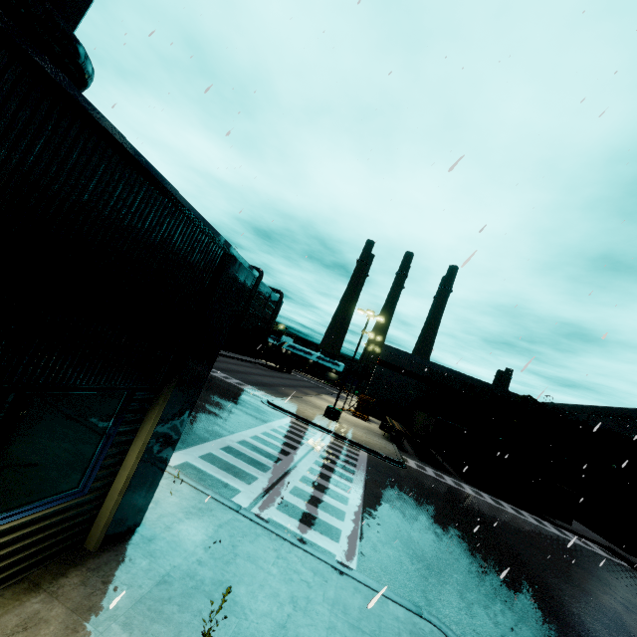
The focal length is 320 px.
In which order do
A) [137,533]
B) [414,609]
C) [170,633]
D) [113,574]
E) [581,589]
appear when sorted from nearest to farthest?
[170,633]
[113,574]
[137,533]
[414,609]
[581,589]

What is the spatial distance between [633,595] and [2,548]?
23.0 metres

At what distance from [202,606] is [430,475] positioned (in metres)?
21.8

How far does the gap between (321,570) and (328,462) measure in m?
9.11

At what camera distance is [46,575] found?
158 inches

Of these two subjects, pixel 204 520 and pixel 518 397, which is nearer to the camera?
pixel 204 520

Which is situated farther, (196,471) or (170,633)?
(196,471)

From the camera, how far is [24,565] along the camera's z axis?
12.6 ft

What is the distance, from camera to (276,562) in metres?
6.08

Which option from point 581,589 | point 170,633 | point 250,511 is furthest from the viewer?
point 581,589

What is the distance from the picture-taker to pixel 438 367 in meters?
46.8

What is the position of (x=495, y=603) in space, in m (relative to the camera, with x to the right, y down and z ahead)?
(4.74, 7.65, 8.55)

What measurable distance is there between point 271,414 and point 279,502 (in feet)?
38.6

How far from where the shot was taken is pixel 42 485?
3828 millimetres

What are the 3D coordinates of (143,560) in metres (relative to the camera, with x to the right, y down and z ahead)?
(-2.67, 3.70, 4.86)

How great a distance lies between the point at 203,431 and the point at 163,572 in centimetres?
791

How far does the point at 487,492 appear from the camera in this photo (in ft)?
83.9

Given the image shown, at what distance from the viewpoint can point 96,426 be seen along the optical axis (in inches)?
169

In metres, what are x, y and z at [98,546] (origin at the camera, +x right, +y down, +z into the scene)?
(-3.24, 3.36, 4.69)

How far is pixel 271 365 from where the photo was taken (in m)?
70.9

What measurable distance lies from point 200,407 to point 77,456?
1193 centimetres

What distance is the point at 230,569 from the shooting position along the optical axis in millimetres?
5418

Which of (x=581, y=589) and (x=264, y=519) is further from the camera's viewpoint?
(x=581, y=589)
